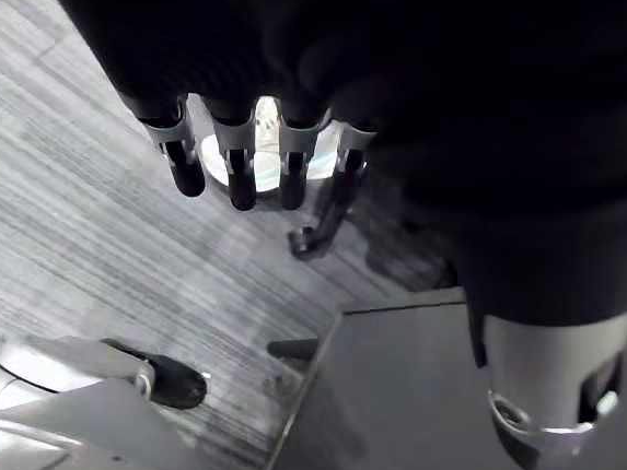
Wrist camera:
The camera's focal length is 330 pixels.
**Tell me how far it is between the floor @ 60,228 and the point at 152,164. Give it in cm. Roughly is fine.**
The distance is about 18 centimeters.

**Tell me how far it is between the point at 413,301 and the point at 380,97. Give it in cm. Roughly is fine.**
The distance is about 30 centimeters.

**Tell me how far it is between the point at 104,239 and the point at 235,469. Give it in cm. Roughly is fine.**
The distance is about 45 centimeters.

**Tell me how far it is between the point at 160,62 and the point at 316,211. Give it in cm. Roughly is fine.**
The distance is about 63 centimeters.

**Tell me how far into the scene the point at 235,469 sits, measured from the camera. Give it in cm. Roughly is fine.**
I'd estimate 54 centimeters.

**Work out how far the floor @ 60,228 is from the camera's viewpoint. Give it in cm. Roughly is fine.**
Approximately 51 centimeters.

